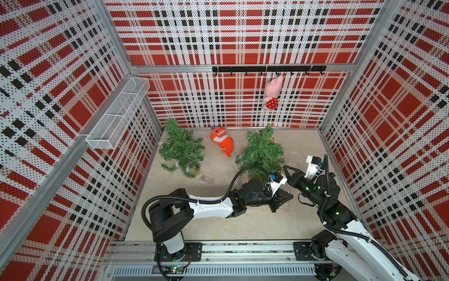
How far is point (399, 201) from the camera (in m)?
0.699
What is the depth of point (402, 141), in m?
0.679
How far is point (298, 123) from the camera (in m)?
1.257
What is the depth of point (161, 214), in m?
0.469
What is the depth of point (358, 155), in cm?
92.7
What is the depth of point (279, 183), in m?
0.641
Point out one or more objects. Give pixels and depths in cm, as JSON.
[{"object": "green christmas tree wooden base", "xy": [183, 150], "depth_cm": 77.6}, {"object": "red plush monster toy", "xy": [220, 135], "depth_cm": 108.8}, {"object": "pink plush pig toy", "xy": [273, 88], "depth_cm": 94.3}]
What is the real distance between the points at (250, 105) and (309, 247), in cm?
84.8
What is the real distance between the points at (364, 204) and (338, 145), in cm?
37.1
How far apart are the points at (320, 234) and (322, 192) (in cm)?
25.2
